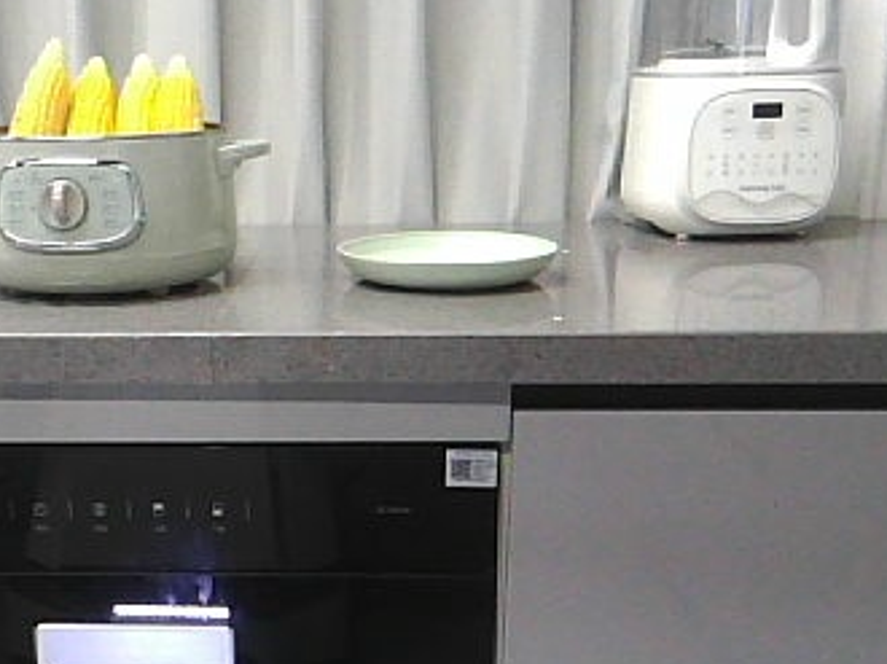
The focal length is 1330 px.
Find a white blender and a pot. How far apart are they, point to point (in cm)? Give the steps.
White blender: at (737, 79), depth ≈ 136.5 cm
Pot: at (60, 213), depth ≈ 107.3 cm
Gap in the image plane ≈ 66.8 cm
Depth gap = 136.5 - 107.3 = 29.2 cm
Total distance = sqrt(gap in the image plane^2 + depth gap^2) = sqrt(66.8^2 + 29.2^2) = 72.9 cm
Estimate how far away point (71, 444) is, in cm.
105.0
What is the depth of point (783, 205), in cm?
141.0
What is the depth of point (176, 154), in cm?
110.0
